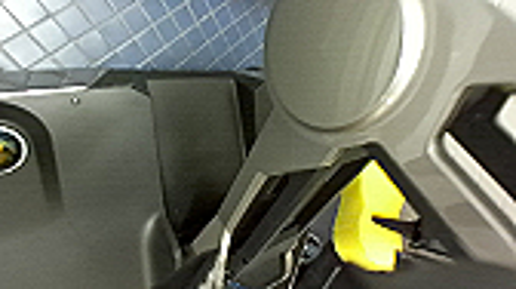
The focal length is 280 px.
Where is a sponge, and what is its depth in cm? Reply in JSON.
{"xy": [363, 232], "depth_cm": 52.1}
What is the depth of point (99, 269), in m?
0.370
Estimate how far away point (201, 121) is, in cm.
48.6
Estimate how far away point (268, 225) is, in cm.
32.7
